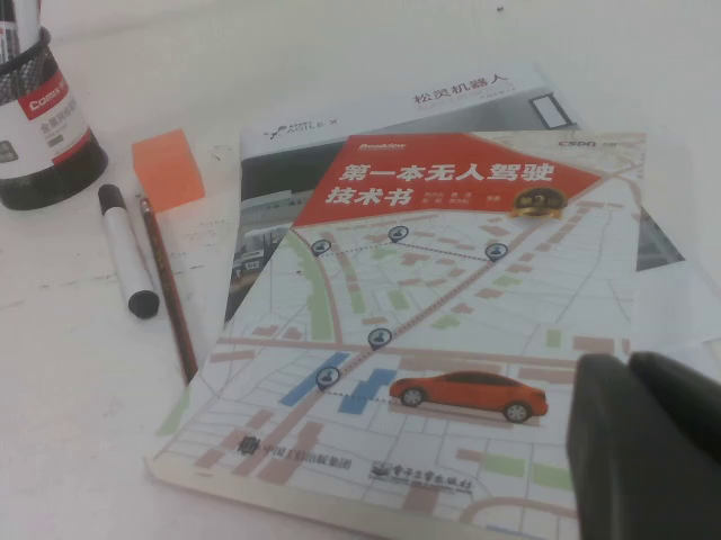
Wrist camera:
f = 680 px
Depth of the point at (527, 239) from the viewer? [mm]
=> About 344mm.
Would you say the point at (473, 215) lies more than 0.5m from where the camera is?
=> No.
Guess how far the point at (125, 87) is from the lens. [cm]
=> I'd estimate 64.8cm.
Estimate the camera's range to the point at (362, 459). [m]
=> The depth is 0.265m.
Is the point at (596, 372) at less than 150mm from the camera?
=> Yes.
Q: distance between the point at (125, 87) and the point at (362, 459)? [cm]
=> I get 50.7cm.
